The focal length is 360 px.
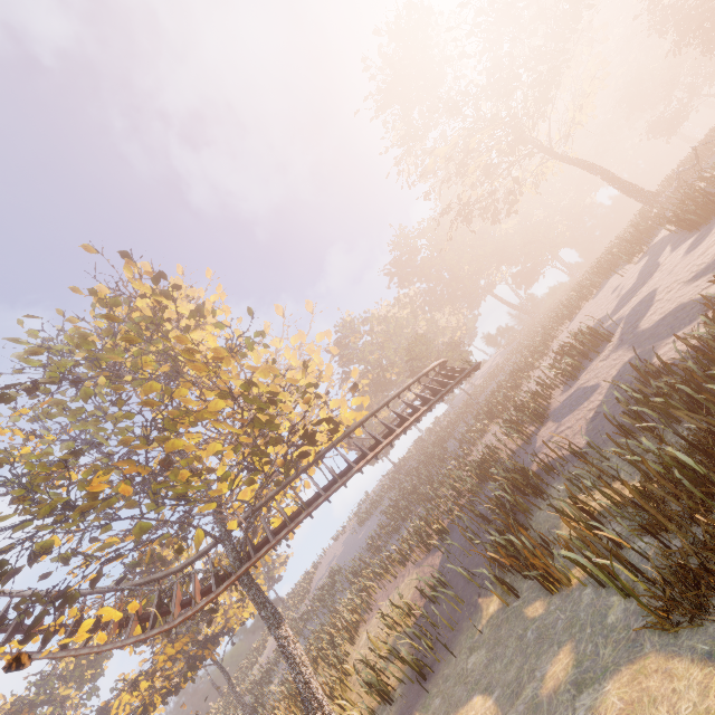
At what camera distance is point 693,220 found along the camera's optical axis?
15.9 meters

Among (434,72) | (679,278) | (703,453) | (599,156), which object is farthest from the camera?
(599,156)

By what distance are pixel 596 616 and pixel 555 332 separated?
31.9m

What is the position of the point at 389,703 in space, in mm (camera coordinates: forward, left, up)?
(10711, -954, -10359)

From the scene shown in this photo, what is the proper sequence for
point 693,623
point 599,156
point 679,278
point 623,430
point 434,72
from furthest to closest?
point 599,156, point 434,72, point 679,278, point 623,430, point 693,623

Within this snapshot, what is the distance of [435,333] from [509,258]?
18762mm

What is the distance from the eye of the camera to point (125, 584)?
15.1 meters

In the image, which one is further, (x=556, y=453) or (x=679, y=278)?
(x=679, y=278)

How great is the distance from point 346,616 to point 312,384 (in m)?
15.4

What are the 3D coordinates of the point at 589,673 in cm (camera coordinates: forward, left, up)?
(512, -332, -452)

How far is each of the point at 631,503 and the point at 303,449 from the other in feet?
40.4

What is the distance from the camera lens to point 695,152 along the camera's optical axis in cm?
1897

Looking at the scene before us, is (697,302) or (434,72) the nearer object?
(697,302)

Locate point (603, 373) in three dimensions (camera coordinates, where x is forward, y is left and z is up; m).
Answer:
(13.88, -9.57, -0.63)

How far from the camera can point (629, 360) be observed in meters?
12.8

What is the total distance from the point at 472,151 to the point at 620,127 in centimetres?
4120

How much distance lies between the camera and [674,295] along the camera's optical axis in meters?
13.4

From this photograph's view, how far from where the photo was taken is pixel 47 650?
12.6 meters

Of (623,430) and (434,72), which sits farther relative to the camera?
(434,72)

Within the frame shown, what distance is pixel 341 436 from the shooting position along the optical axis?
1747cm

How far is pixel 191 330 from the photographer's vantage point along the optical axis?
60.1 ft

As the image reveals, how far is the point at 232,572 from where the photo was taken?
1434 cm

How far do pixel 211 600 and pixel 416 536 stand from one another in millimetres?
9614
